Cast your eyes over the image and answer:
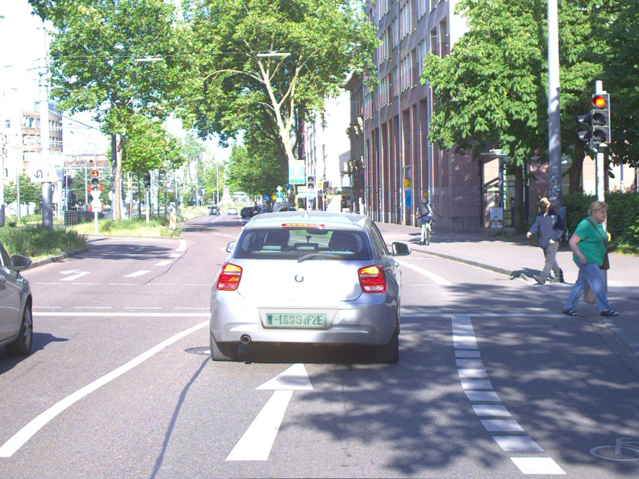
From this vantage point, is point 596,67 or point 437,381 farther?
point 596,67

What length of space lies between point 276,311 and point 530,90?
3222cm

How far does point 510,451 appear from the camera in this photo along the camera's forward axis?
8774 mm

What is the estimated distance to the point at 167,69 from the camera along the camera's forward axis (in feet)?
220

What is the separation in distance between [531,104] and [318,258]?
31897 millimetres

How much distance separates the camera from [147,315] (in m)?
18.2

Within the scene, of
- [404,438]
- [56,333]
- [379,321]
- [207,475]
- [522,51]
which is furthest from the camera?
[522,51]

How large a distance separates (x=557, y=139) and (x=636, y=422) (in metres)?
37.2

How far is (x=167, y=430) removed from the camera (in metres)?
9.42

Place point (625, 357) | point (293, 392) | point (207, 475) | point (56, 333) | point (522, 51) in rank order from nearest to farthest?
point (207, 475) → point (293, 392) → point (625, 357) → point (56, 333) → point (522, 51)

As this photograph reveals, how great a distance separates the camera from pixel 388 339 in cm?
1223

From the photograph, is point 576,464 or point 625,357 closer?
point 576,464

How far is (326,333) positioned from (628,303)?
9.64 metres

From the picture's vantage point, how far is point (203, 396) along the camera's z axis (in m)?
11.0

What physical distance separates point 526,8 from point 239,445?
36923mm

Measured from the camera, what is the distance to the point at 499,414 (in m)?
10.2

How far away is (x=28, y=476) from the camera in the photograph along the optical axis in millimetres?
7750

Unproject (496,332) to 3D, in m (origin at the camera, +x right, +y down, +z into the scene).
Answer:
(2.09, 1.09, 16.19)

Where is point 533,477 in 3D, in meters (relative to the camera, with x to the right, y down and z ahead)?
(1.25, 1.38, 7.98)

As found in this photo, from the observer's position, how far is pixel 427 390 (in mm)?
11498

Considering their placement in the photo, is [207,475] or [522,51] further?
[522,51]

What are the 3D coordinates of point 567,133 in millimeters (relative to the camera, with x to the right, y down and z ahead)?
(7471, -3164, 41192)

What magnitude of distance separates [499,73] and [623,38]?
21.4 feet
